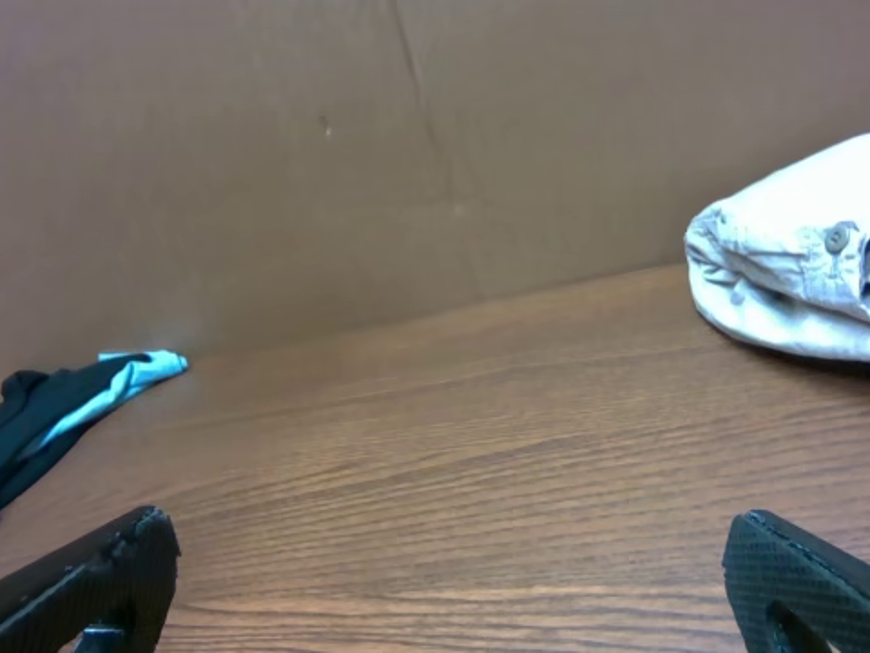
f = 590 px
[INFO] the cloth at (x=863, y=256) offset from gripper (L/R): 23.5 centimetres right.
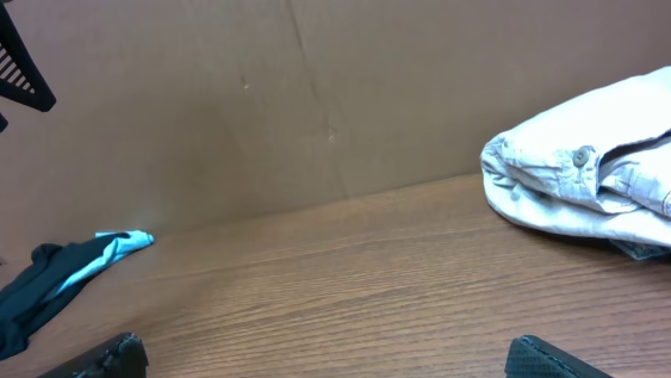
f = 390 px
[INFO] the cloth at (x=597, y=168) offset from gripper (L/R): 23.4 centimetres right.
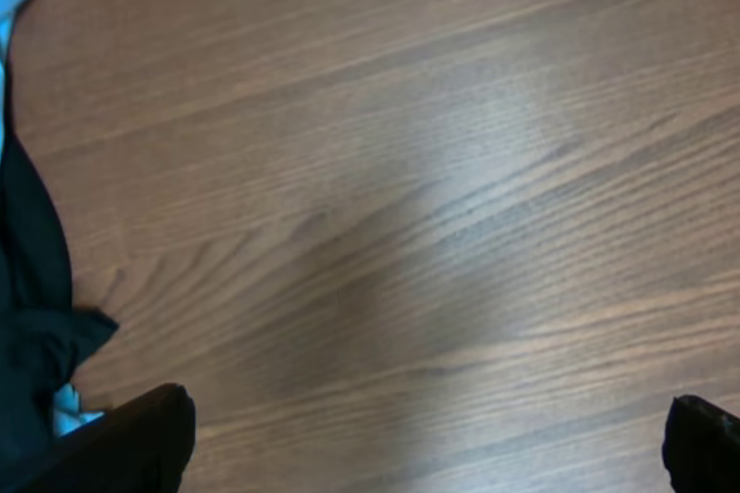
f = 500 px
[INFO] the black garment at (x=20, y=341) offset from gripper (L/R): 26.4 centimetres left.
